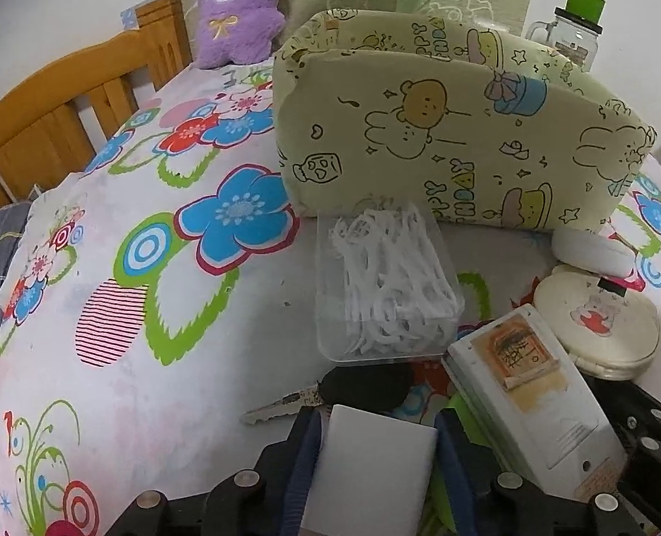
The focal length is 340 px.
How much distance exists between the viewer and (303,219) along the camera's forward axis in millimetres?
197

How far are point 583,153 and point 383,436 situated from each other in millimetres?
163

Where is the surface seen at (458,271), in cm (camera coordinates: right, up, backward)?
(6.7, -0.1, -16.9)

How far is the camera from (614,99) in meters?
0.133

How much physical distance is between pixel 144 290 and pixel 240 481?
144mm

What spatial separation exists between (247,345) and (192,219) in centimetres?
10.2

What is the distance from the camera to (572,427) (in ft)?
0.292

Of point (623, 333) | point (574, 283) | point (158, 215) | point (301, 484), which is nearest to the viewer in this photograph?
point (301, 484)

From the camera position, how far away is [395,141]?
0.143 metres

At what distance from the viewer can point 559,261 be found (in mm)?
171

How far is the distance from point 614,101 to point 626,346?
0.153 m

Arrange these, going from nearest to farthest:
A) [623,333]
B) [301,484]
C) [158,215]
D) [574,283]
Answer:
1. [301,484]
2. [623,333]
3. [574,283]
4. [158,215]

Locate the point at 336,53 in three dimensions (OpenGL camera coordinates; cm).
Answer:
(-0.1, 8.5, -11.3)

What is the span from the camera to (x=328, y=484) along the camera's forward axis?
0.090 m

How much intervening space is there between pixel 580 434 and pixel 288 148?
0.173 metres

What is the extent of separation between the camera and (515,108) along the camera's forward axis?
11.8 centimetres

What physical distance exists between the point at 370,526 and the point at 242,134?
0.288 meters

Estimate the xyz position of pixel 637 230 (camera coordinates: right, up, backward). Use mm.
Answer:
(248, 46, -192)

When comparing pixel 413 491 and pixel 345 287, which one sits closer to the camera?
pixel 413 491

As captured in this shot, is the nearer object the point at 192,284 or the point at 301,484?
the point at 301,484

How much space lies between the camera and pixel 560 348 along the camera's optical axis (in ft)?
0.358

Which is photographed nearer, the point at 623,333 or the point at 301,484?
the point at 301,484

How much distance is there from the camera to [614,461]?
7.7cm
